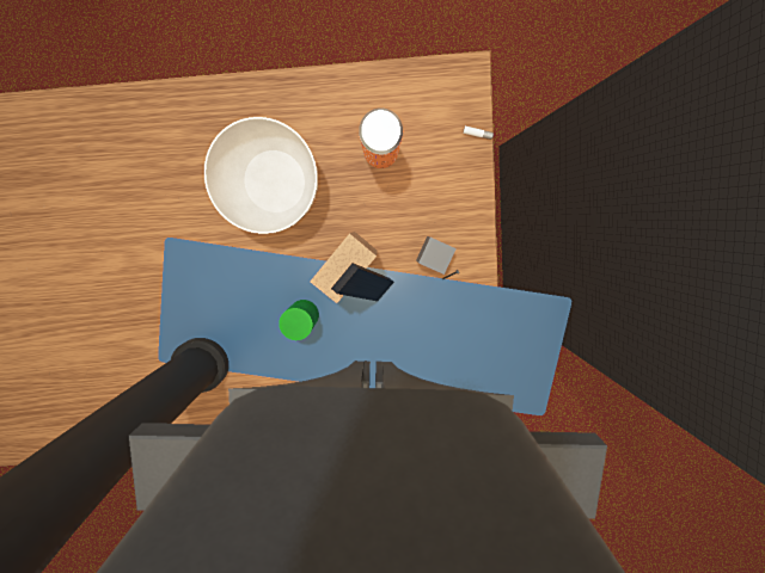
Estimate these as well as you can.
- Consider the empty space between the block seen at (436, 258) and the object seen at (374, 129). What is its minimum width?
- 0.12 m.
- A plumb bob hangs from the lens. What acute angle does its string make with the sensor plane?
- 80°.
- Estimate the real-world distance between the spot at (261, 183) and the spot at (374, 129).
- 0.22 m.
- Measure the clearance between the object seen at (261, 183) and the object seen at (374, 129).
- 0.07 m.
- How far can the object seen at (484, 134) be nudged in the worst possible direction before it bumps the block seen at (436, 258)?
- 0.16 m.
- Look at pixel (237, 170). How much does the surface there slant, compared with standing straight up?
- 37°.
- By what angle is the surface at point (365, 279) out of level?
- 67°.
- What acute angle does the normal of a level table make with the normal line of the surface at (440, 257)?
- 0°.
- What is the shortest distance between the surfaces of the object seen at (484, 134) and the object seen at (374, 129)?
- 0.10 m.
